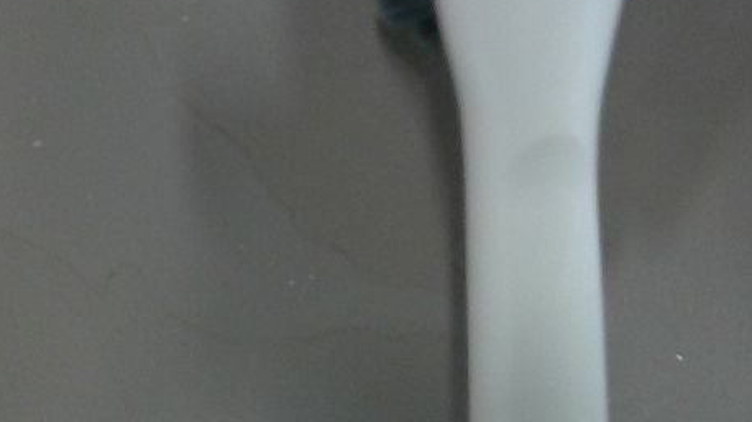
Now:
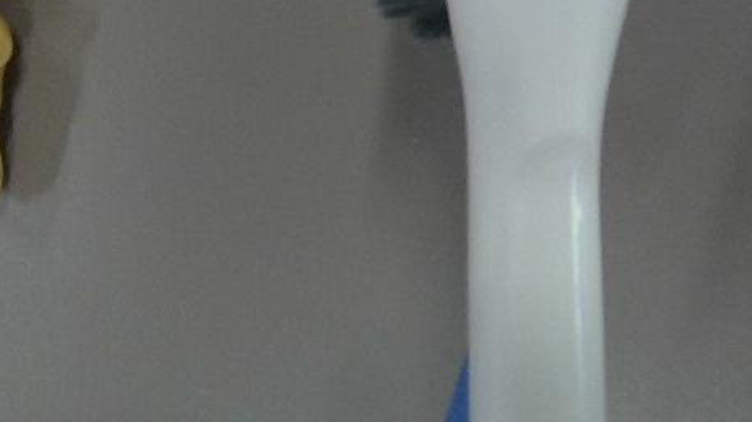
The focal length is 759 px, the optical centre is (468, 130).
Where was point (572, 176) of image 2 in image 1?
moved
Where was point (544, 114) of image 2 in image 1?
moved
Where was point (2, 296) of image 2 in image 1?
out of view
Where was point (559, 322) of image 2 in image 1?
moved
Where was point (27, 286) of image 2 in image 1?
out of view
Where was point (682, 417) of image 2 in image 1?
out of view
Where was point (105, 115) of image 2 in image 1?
out of view
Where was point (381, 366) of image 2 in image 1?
out of view
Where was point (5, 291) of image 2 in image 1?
out of view
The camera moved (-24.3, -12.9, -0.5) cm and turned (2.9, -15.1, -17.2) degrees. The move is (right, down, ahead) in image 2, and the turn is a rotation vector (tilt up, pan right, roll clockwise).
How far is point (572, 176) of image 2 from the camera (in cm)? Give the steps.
In image 1: it moved, so can't triangulate
Depth ≈ 11.1 cm
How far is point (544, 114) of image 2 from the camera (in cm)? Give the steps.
In image 1: it moved, so can't triangulate
Depth ≈ 11.0 cm
